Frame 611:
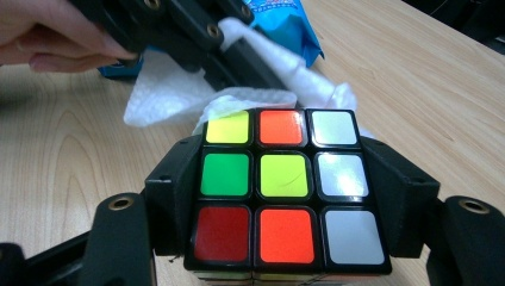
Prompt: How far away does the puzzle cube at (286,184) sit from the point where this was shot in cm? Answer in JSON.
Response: {"estimate_cm": 7.2}

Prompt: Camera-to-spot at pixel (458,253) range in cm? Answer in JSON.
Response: {"estimate_cm": 4.9}

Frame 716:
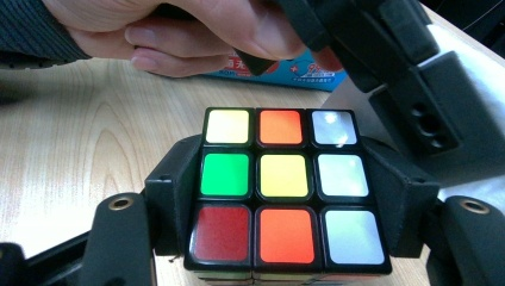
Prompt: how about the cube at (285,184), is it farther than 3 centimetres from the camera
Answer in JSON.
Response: {"estimate": true}

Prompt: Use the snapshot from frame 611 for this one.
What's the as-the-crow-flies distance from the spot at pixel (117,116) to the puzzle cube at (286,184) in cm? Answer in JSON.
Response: {"estimate_cm": 18.4}

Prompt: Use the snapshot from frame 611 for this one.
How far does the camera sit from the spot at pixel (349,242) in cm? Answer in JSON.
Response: {"estimate_cm": 6.4}

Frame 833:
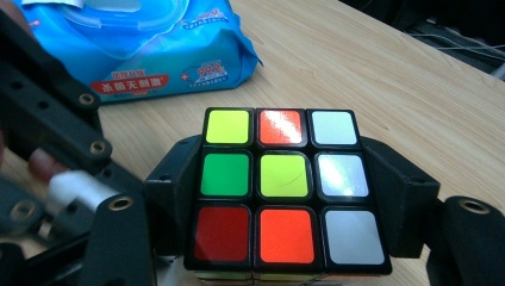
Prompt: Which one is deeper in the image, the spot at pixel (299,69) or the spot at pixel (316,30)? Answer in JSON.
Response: {"estimate": "spot at pixel (316,30)"}

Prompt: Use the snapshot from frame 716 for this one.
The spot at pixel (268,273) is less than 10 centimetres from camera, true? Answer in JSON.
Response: {"estimate": true}

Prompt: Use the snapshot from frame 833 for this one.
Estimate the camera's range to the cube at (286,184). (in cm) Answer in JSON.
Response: {"estimate_cm": 7.2}

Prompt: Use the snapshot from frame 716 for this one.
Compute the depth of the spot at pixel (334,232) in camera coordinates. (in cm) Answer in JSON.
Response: {"estimate_cm": 6.6}

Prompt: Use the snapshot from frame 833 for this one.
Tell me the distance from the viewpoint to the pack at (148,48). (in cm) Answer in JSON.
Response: {"estimate_cm": 20.3}

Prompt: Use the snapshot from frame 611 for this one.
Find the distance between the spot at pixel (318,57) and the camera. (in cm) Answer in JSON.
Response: {"estimate_cm": 28.5}

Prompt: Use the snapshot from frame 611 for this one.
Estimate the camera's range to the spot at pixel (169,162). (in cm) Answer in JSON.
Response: {"estimate_cm": 6.8}

